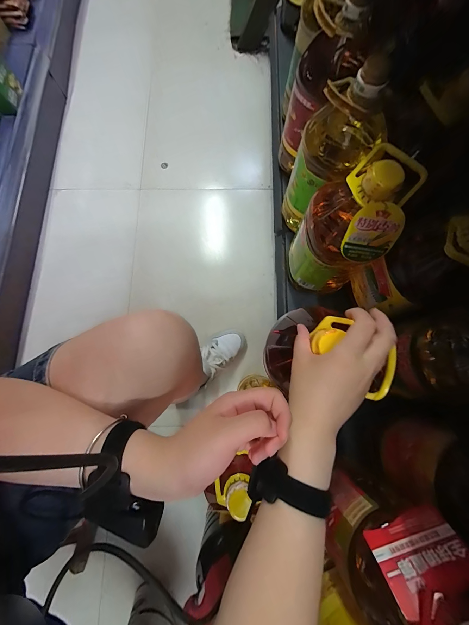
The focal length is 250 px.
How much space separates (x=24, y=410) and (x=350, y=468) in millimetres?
576

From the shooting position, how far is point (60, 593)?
64.0cm

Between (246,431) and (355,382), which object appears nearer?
(246,431)

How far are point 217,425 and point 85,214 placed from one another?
0.970 meters

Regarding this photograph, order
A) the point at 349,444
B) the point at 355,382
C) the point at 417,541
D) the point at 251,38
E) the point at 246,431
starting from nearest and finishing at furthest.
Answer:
the point at 246,431 < the point at 355,382 < the point at 417,541 < the point at 349,444 < the point at 251,38

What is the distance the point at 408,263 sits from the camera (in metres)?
0.457

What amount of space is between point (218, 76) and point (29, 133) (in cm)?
75.6

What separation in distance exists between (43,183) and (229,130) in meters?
0.775

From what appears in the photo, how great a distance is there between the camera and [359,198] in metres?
0.380

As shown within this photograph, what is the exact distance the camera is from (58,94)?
0.921 metres

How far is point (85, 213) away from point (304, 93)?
783 mm

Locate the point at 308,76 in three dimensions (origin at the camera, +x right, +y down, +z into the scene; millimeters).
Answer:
(145, -466, 492)

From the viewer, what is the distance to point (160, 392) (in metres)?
0.291

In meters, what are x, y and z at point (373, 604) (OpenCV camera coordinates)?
(0.173, 0.364, 0.312)

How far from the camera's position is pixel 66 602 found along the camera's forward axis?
0.622 meters

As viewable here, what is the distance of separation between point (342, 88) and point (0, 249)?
922 mm

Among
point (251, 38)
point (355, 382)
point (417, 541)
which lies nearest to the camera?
point (355, 382)

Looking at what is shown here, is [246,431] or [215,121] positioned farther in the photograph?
[215,121]

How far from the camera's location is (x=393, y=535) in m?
0.325

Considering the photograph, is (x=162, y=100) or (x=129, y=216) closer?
(x=129, y=216)

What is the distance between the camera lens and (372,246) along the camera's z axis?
16.26 inches

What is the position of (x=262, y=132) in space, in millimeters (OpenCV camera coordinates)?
(125, -796, 1104)

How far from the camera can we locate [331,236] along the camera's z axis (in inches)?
17.31
